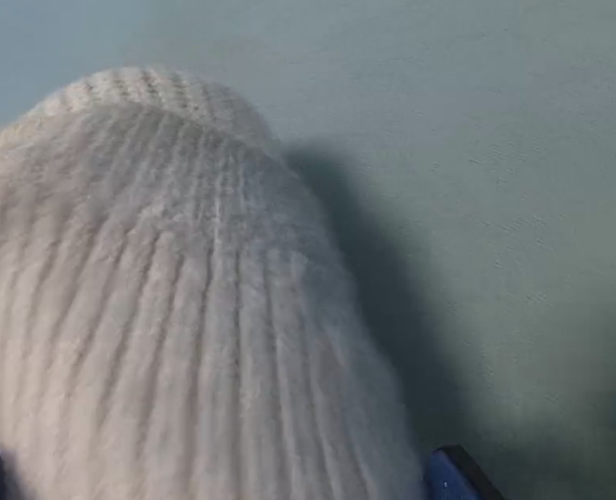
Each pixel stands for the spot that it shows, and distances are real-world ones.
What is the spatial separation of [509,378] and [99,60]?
0.344 metres

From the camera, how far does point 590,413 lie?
0.145 meters

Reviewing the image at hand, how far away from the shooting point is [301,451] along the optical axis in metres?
0.099

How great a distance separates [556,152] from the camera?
180 mm

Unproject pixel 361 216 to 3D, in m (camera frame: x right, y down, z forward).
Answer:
(0.023, -0.014, 0.206)

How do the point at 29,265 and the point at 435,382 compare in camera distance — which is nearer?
the point at 29,265

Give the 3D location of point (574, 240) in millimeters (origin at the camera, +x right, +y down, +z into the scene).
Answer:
(103, -7, 167)

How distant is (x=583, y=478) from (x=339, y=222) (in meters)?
0.141

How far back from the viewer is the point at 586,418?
14.5cm

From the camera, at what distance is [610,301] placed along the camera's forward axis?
6.08 inches

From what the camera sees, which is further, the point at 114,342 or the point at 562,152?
the point at 562,152

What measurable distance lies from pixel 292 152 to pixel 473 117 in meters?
0.086

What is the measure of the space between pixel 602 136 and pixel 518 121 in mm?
38

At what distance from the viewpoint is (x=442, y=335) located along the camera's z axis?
17.6 centimetres

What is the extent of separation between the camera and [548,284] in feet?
0.545

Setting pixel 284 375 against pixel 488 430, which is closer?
pixel 284 375

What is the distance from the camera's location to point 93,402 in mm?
92

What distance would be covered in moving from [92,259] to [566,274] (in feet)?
0.522

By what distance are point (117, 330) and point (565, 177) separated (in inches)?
6.72

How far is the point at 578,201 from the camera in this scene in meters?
0.171

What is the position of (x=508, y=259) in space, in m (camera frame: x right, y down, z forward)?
(0.077, 0.002, 0.176)
